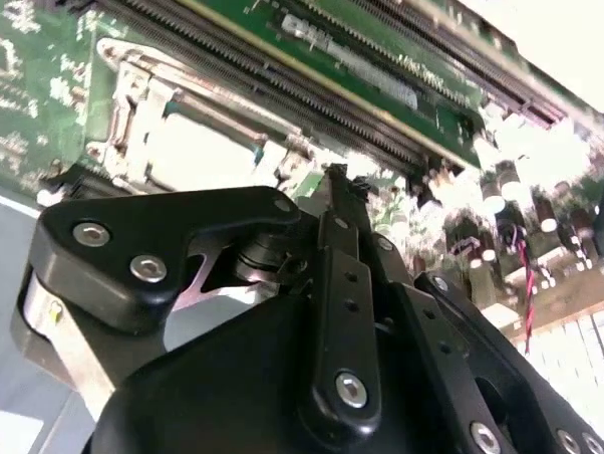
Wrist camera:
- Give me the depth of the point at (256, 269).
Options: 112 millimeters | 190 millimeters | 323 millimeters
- 112 millimeters
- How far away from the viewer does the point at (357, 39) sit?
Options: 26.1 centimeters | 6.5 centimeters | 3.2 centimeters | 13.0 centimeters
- 13.0 centimeters
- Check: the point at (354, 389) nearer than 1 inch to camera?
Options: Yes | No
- No
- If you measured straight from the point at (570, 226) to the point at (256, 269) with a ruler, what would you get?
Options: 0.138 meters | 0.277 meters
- 0.138 meters
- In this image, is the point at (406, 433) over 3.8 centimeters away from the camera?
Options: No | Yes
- Yes
